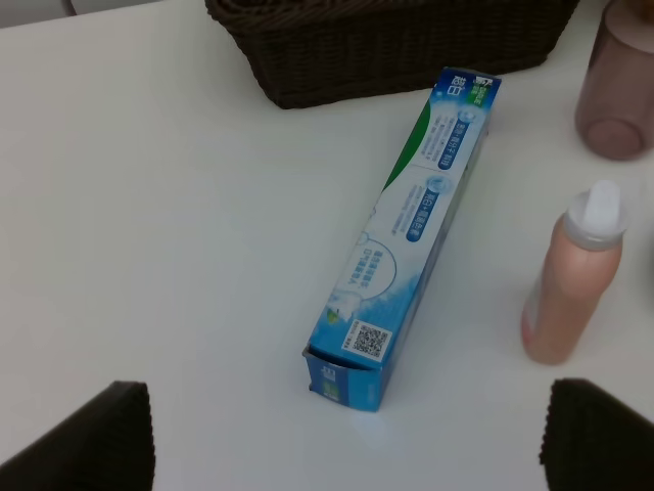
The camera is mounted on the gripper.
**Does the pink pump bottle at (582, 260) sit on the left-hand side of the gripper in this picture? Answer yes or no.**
no

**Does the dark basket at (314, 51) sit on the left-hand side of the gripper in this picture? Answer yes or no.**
yes

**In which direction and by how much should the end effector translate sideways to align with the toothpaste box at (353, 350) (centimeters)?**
right 0.7

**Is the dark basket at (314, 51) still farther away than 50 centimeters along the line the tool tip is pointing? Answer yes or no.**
no

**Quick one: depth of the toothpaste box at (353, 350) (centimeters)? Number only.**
31.1

